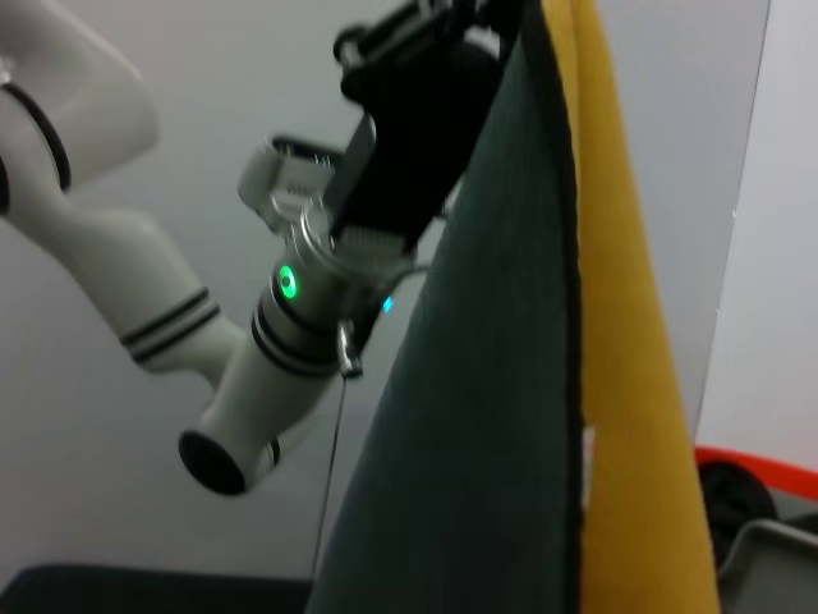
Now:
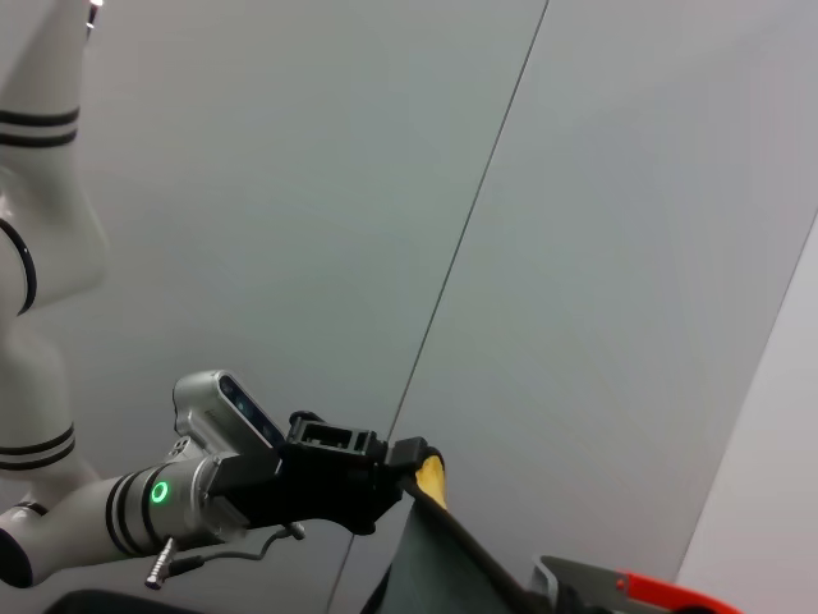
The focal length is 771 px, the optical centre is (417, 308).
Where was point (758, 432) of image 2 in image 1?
[747, 278]
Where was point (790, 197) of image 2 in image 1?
[731, 24]
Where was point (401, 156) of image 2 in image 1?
[302, 41]
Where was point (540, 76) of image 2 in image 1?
out of view
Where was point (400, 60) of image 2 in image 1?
out of view
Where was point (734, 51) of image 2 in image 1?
out of view
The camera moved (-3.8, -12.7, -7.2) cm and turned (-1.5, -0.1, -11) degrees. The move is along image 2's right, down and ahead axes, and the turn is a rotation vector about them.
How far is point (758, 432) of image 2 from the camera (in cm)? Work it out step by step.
Match in image 1: (747, 278)
Lens distortion: small
Without the rotation = (747, 278) rotated by (1.5, 0.1, 11) degrees = (750, 322)
Shift in y = 322 − 432 = -110 px
Pixels from centre = 322 − 308 = 14 px
Depth = (focal length × move down − pixels from centre × move ahead) / shift = (771 × (-12.7) − 14 × (-7.2)) / (-110) = (-9791.7 − (-100.8)) / (-110) = -9690.9 / (-110) = 88.1 cm
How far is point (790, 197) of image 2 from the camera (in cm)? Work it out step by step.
Match in image 1: (731, 24)
Lens distortion: small
Without the rotation = (731, 24) rotated by (1.5, 0.1, 11) degrees = (786, 67)
Shift in y = 67 − 197 = -130 px
Pixels from centre = 67 − 308 = -241 px
Depth = (focal length × move down − pixels from centre × move ahead) / shift = (771 × (-12.7) − (-241) × (-7.2)) / (-130) = (-9791.7 − 1735.2) / (-130) = -11526.9 / (-130) = 88.7 cm
